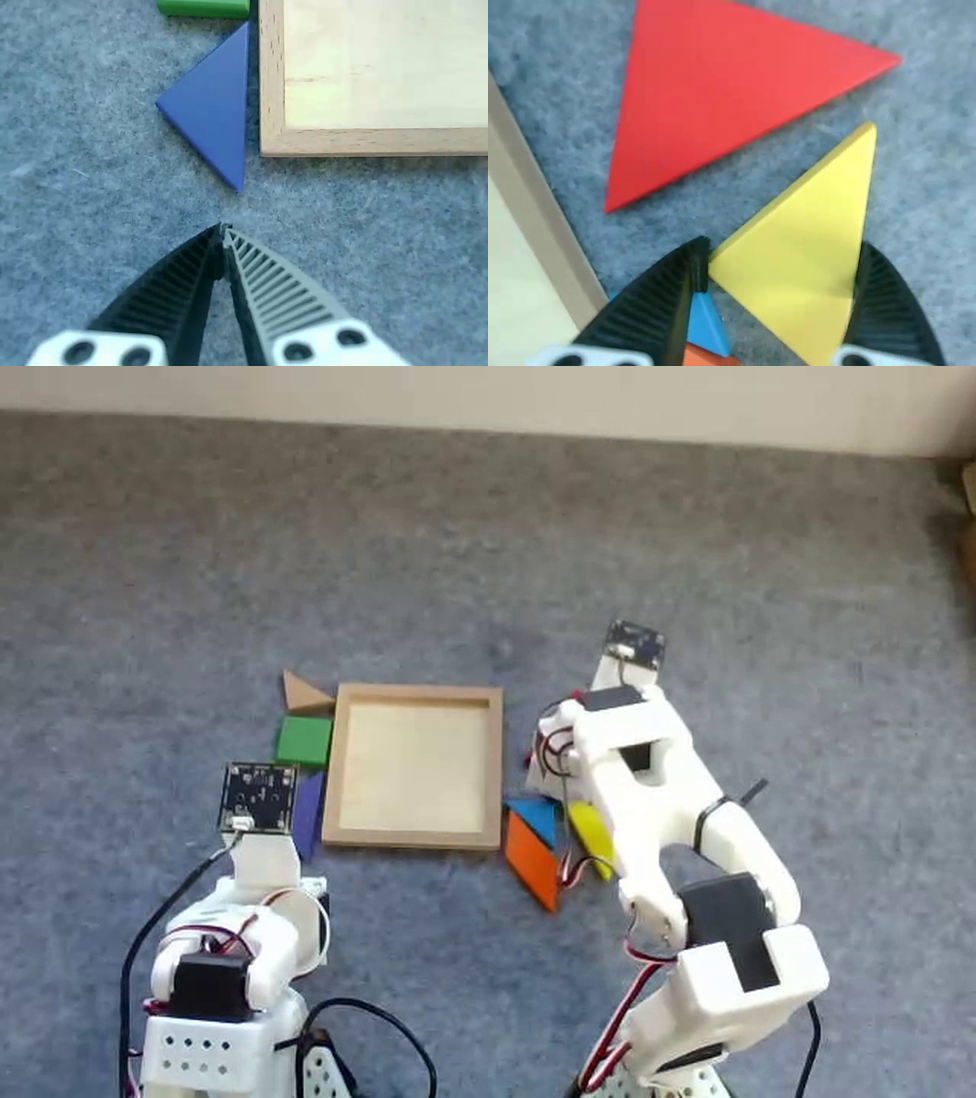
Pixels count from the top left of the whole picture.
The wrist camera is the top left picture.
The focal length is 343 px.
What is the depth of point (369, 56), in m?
0.14
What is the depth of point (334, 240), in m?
0.13
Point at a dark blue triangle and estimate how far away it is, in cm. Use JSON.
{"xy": [214, 122], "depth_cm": 12.7}
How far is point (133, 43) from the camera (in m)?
0.14
